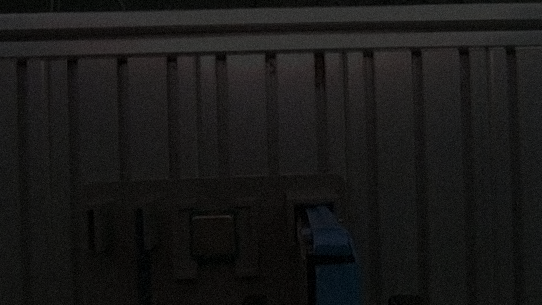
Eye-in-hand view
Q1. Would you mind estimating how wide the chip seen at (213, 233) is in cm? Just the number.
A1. 3.4

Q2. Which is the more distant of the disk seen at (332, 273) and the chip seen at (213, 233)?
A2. chip

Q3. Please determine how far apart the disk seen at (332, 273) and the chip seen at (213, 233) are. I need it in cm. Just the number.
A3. 15.9

